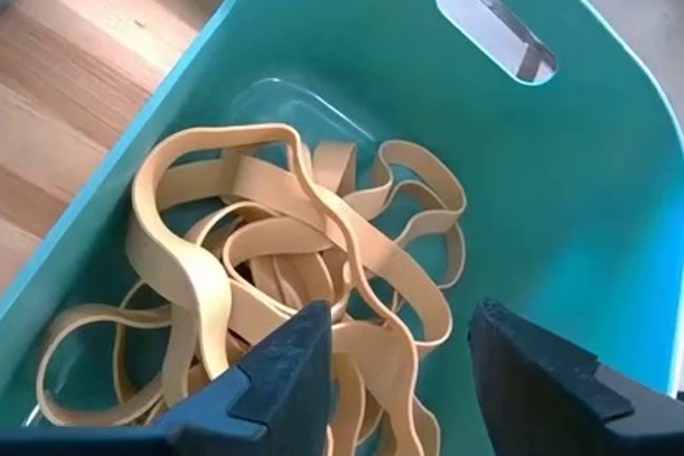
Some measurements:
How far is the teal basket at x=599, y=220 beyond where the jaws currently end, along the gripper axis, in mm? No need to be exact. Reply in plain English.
116 millimeters in the pointing direction.
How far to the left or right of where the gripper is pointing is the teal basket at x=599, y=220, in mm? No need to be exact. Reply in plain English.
About 96 millimeters to the right, I think.
